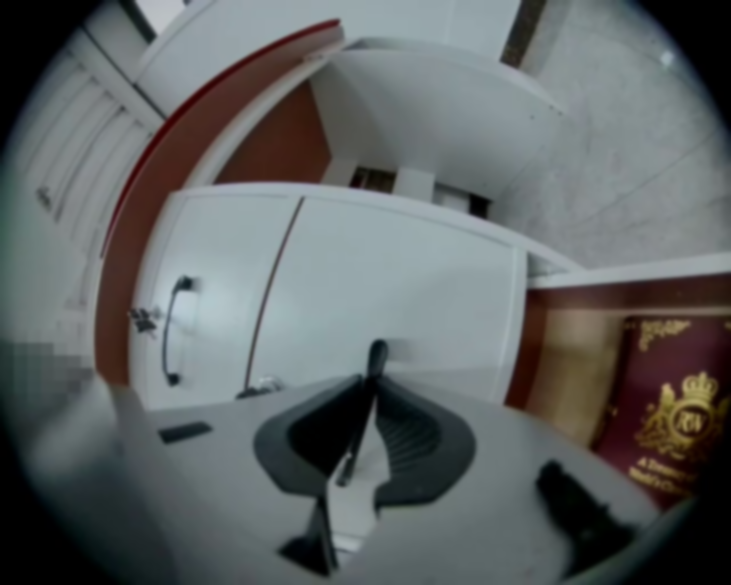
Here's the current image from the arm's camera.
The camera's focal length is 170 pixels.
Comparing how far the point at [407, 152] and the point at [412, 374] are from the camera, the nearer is the point at [412, 374].
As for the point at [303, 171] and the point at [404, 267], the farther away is the point at [303, 171].
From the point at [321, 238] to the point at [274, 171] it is 41.8 centimeters.
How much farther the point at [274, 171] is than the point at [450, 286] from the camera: 24.9 centimeters.
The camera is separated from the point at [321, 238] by 11.9 centimeters.
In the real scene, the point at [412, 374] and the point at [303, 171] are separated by 63.0 centimeters, point to point.
